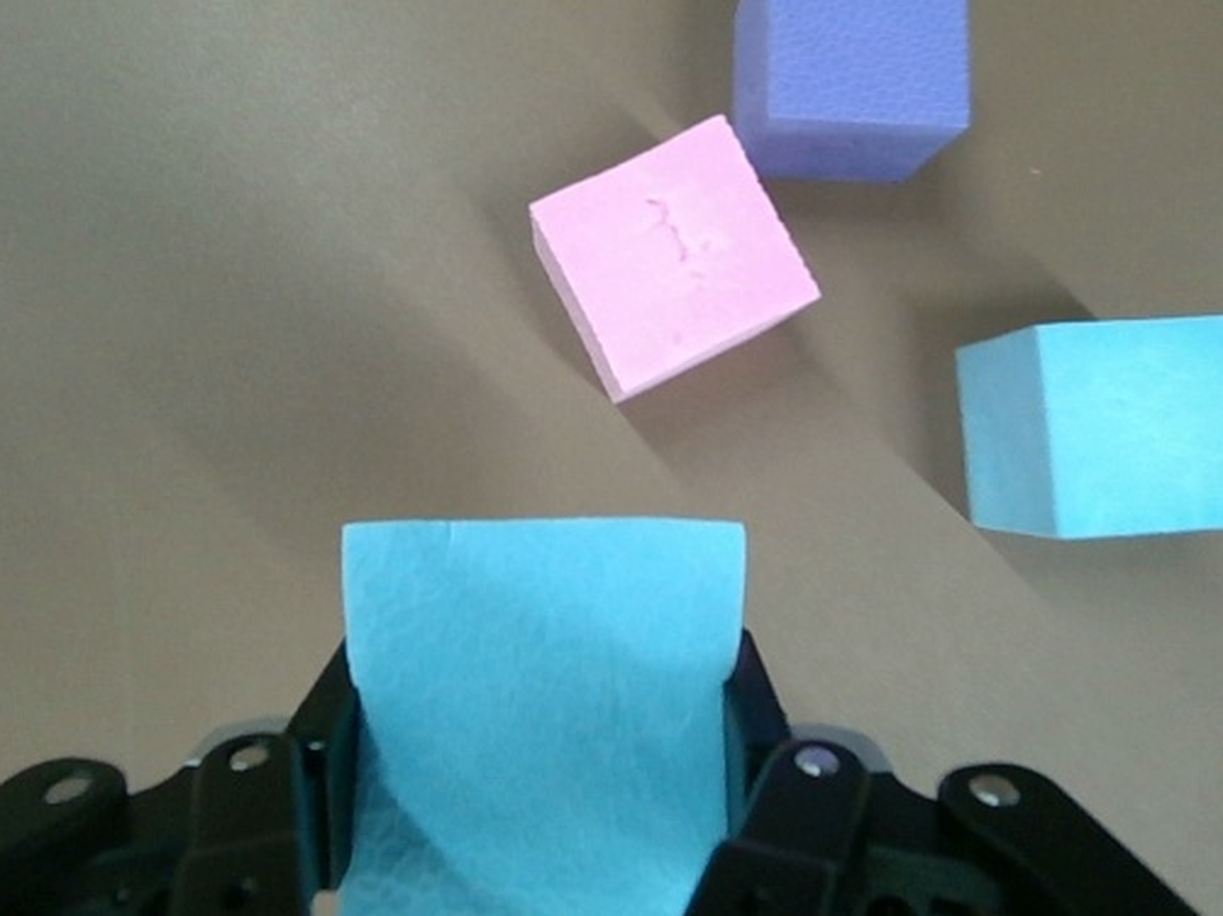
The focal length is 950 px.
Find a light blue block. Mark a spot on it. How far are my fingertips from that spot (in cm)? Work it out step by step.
Where the fingertips would meet: pixel (551, 708), depth ≈ 16.4 cm
Light blue block: pixel (545, 697), depth ≈ 12.7 cm
Ahead = object depth - fingertip depth = 12.7 - 16.4 = -3.7 cm
Right of the fingertips ≈ 0.2 cm
Down from the fingertips ≈ -1.5 cm
Total distance = √(ahead² + right² + down²) = √((-3.7)² + 0.2² + (-1.5)²) = 4.0 cm
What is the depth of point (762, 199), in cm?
27.0
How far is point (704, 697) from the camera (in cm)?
13.0
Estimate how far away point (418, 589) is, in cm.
12.8
